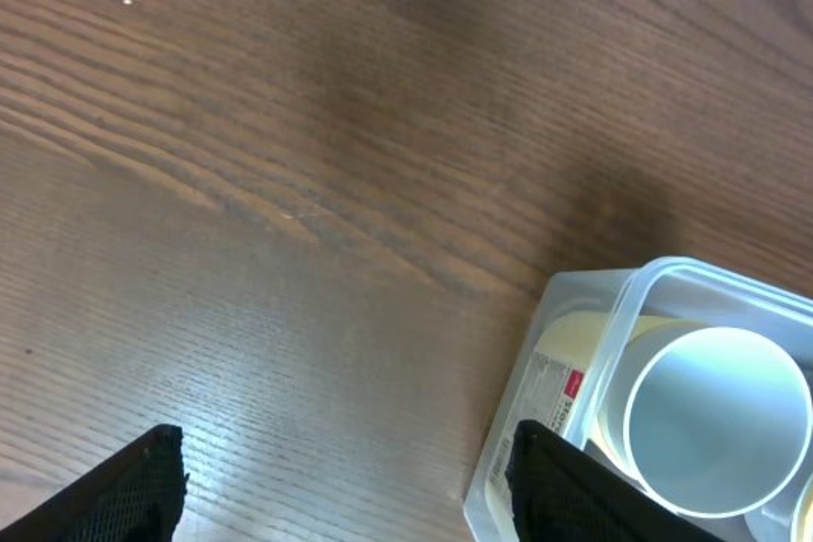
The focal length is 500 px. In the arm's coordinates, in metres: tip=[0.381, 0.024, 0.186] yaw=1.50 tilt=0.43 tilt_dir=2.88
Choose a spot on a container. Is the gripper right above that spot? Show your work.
Container: pixel (678, 289)
Where the gripper would land: (305, 321)
Offset right in the image ≈ 0.160 m
Offset up in the image ≈ 0.025 m
Image right, in the arm's axes = (cos(yaw), sin(yaw)) = (cos(1.50), sin(1.50)) = (0.071, 0.997)
Image up, in the arm's axes = (-sin(yaw), cos(yaw)) = (-0.997, 0.071)
Move = offset right * image right + offset up * image up = 0.160 * (0.071, 0.997) + 0.025 * (-0.997, 0.071) = (-0.014, 0.161) m
New position = tip + move = (0.381, 0.024) + (-0.014, 0.161) = (0.367, 0.185) m
Distance to move = sqrt((-0.014)^2 + 0.161^2) = 0.162 m
Lined up (within 0.02 m)? 0.162 >= 0.02, so no
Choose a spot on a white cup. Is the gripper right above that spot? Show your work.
White cup: pixel (705, 415)
Where the gripper would land: (305, 321)
Offset right in the image ≈ 0.187 m
Offset up in the image ≈ -0.035 m
Image right, in the arm's axes = (cos(yaw), sin(yaw)) = (cos(1.50), sin(1.50)) = (0.071, 0.997)
Image up, in the arm's axes = (-sin(yaw), cos(yaw)) = (-0.997, 0.071)
Move = offset right * image right + offset up * image up = 0.187 * (0.071, 0.997) + (-0.035) * (-0.997, 0.071) = (0.048, 0.184) m
New position = tip + move = (0.381, 0.024) + (0.048, 0.184) = (0.429, 0.208) m
Distance to move = sqrt(0.048^2 + 0.184^2) = 0.190 m
Lined up (within 0.02 m)? 0.190 >= 0.02, so no
